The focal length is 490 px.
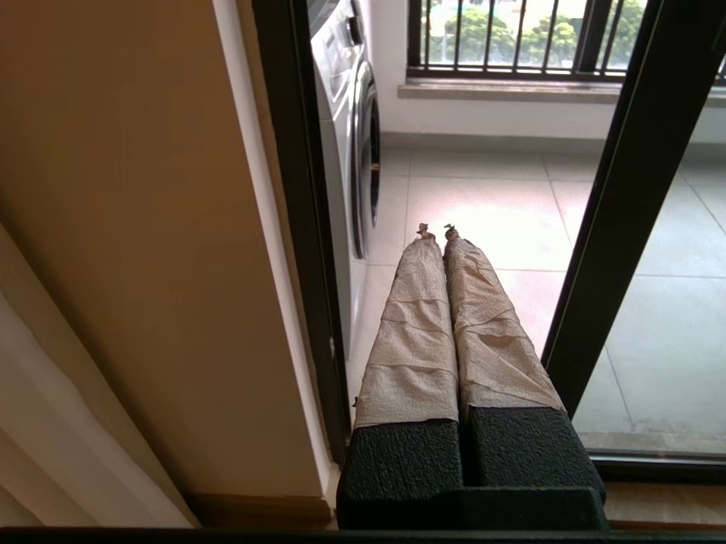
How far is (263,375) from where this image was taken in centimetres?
80.0

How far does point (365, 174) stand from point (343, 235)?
0.259 m

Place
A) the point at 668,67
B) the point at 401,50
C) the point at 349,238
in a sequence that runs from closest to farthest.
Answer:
the point at 668,67, the point at 349,238, the point at 401,50

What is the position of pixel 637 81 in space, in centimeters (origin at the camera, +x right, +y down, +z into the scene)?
(29.6, -20.6, 50.8)

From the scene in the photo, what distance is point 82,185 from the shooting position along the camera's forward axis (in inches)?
23.51

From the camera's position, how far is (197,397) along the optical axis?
87.0 cm

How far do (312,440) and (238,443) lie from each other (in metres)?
0.152

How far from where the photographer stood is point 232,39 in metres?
0.493

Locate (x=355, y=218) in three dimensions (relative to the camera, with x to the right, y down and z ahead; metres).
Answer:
(-0.017, -0.129, 1.197)

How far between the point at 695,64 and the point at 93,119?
632mm

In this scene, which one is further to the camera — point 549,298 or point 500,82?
point 500,82

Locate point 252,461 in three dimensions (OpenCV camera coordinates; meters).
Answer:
(-0.218, 0.376, 0.986)

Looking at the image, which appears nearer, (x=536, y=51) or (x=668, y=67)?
(x=668, y=67)

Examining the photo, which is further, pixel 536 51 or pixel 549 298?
pixel 536 51

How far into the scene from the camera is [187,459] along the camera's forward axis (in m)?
1.027

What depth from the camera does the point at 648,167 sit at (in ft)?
1.857

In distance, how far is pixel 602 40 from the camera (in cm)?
216.6

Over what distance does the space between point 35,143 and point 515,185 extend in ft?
5.924

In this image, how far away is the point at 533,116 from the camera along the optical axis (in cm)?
219.6

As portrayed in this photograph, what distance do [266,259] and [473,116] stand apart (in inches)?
73.41

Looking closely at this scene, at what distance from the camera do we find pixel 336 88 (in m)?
0.970

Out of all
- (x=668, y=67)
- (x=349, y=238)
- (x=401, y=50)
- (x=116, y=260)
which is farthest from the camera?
(x=401, y=50)

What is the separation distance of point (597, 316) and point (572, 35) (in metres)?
1.988
